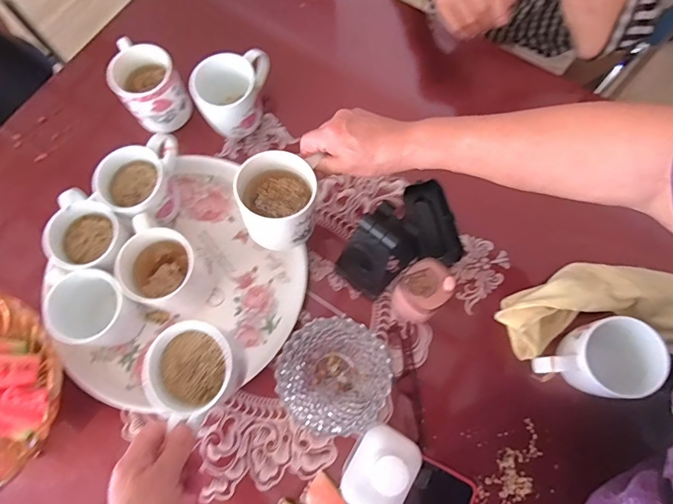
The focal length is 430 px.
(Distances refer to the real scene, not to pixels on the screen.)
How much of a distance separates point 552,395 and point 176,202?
595 mm

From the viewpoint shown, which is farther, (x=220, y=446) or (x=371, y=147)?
(x=220, y=446)

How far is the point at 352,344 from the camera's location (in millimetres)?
496

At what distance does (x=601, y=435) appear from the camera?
0.586 m

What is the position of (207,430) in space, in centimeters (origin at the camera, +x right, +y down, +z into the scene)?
(-14.5, 20.1, 48.5)

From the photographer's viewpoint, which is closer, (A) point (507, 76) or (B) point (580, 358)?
(B) point (580, 358)

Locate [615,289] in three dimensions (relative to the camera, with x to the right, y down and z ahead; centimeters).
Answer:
(31.4, 4.2, 48.6)

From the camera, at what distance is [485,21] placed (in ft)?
1.758

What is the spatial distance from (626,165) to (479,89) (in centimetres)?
44.3

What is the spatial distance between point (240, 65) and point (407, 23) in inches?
11.51

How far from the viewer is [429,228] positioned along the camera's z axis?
55.1 centimetres

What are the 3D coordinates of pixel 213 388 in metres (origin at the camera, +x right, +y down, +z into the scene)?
(-0.114, 0.126, 0.399)

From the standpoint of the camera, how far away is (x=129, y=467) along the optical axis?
33.7cm

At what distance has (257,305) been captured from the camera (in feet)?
1.713

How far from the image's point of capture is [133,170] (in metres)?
0.512

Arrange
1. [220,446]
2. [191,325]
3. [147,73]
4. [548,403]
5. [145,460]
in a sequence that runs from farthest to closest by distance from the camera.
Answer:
1. [548,403]
2. [147,73]
3. [220,446]
4. [191,325]
5. [145,460]

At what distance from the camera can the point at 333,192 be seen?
56.7 centimetres

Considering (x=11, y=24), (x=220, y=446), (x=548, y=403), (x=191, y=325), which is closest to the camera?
(x=191, y=325)

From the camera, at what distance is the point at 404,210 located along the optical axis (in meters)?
0.554

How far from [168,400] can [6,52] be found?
40.06 inches

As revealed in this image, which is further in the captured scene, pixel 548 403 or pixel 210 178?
pixel 548 403

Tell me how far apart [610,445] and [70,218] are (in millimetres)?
737

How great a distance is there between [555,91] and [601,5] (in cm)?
16.2
